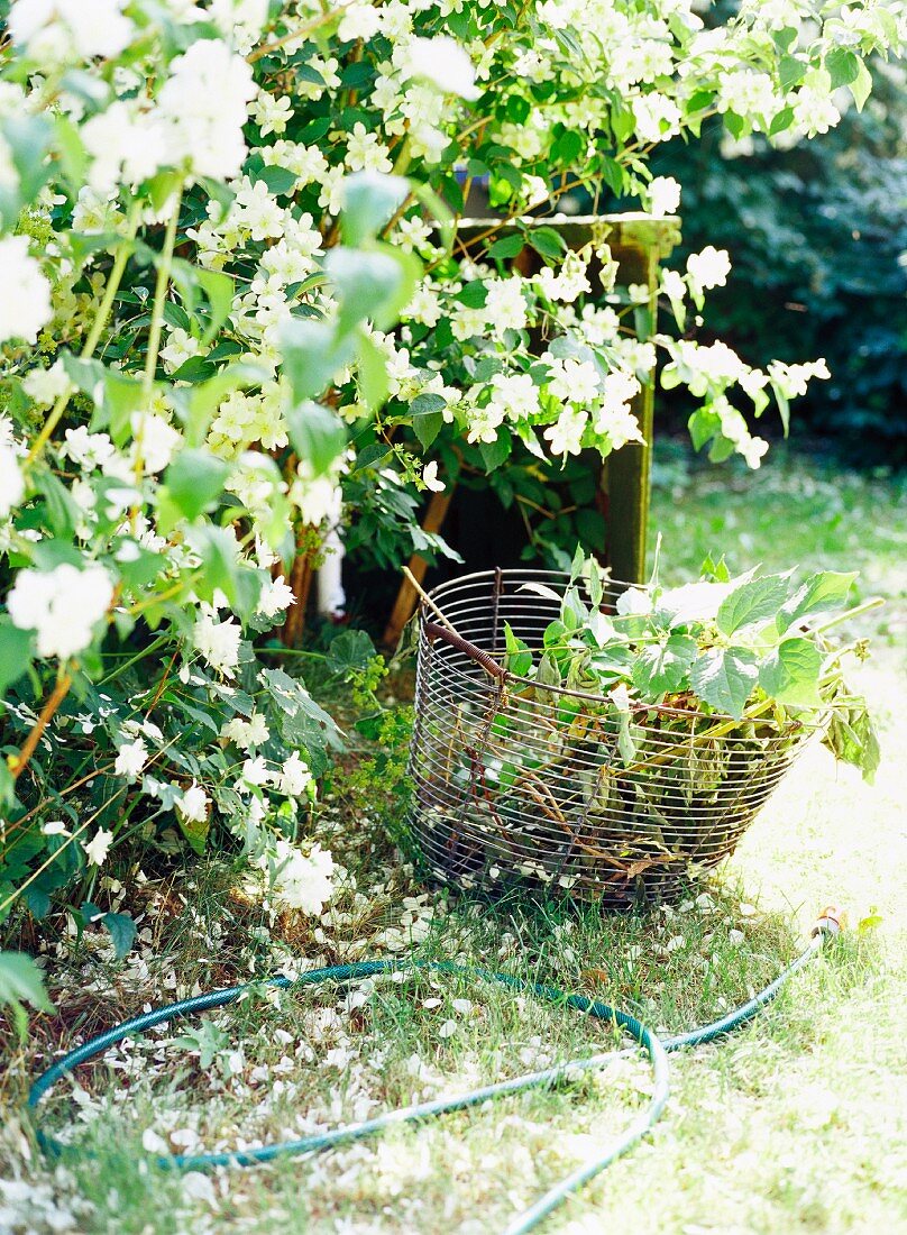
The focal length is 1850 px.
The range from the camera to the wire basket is 7.1ft.
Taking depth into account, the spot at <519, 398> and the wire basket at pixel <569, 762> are 1.4ft apart.
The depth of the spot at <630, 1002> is 6.5ft.
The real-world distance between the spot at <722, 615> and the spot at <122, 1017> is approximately 2.5ft.
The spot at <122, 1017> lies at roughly 6.4ft from the camera.
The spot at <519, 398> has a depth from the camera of 6.9ft.
